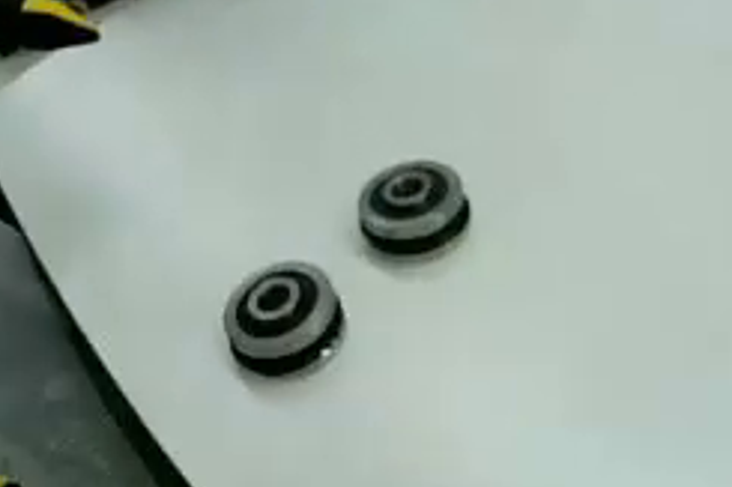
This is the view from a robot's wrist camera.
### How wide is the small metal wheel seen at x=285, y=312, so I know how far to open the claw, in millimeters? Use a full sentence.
Width-wise, the small metal wheel seen at x=285, y=312 comes in at 43 millimeters.

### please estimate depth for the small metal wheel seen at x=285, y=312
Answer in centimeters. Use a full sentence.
The small metal wheel seen at x=285, y=312 appears at a camera distance of 21.6 centimeters.

